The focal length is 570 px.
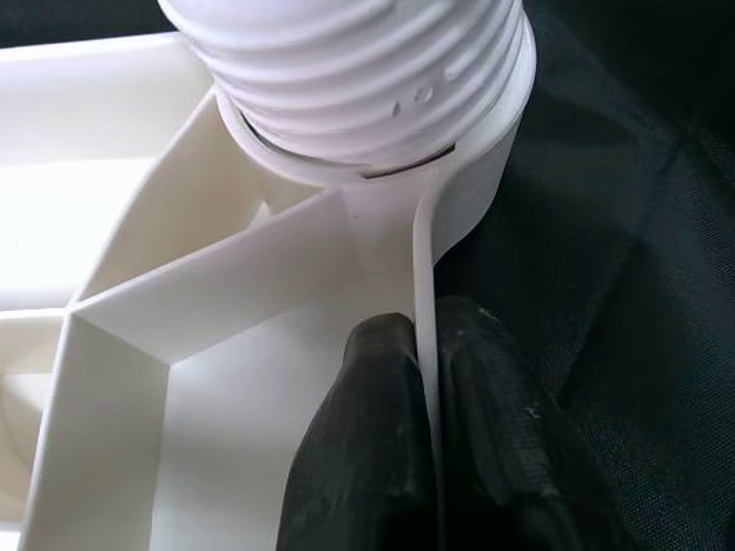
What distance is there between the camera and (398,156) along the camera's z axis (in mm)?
91

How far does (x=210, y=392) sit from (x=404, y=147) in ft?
0.266

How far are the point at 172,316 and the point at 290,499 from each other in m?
0.075

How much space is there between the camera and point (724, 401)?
0.105 metres

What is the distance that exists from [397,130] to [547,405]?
0.047 meters

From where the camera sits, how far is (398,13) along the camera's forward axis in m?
0.071

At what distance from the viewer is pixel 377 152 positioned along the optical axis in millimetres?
90

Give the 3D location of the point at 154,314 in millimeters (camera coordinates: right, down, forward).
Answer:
(-46, 8, 122)

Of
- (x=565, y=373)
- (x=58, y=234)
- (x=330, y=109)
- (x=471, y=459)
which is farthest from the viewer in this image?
(x=58, y=234)

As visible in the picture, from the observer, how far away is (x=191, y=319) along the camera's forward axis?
0.420 ft

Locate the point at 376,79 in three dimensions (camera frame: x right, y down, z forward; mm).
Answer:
(1, -27, 77)

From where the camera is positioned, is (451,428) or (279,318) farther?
(279,318)

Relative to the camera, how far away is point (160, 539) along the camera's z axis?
12.1 cm

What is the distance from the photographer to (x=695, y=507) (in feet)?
0.323

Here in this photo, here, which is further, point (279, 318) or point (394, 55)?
point (279, 318)

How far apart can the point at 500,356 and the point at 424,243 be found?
0.097 ft

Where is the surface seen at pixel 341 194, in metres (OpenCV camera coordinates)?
(-0.005, -0.015, 0.101)

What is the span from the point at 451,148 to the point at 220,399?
82 mm

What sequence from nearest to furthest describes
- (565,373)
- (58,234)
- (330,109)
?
(330,109) < (565,373) < (58,234)

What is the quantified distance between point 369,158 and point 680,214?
0.078 metres

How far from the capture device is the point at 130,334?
0.414 ft

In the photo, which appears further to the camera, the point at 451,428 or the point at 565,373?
the point at 565,373

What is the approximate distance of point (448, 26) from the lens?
7.5 cm
